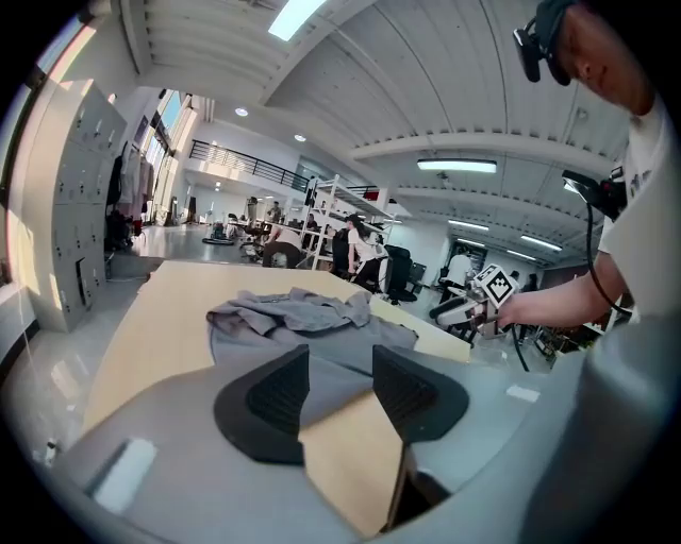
How far away from the viewer does the shirt at [309, 320] sit, in m? Answer: 0.37
What's the distance between the point at [416, 175] and the point at [422, 150], in m? Answer: 1.04
the point at [418, 136] further from lens than the point at [422, 150]
(Y/N) Answer: N
What's farther from the viewpoint: the point at [416, 175] or the point at [362, 133]? Answer: point at [416, 175]
does the point at [353, 417] sit closer to the lens than the point at [347, 241] does
(Y/N) Answer: Y
From where this photo was taken, how far away is the point at [320, 323], in m? Answer: 0.39
